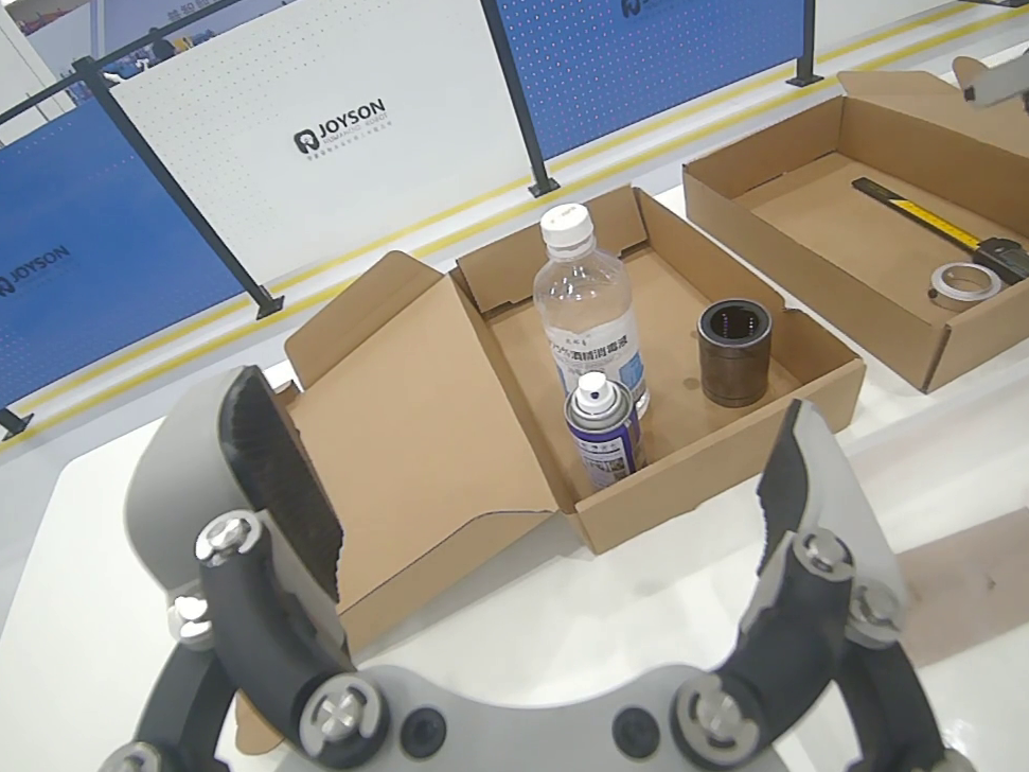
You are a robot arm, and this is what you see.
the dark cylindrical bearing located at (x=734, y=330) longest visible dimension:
3.2 inches
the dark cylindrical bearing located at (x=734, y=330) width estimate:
1.9 inches
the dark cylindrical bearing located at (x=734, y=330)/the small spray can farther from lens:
The dark cylindrical bearing
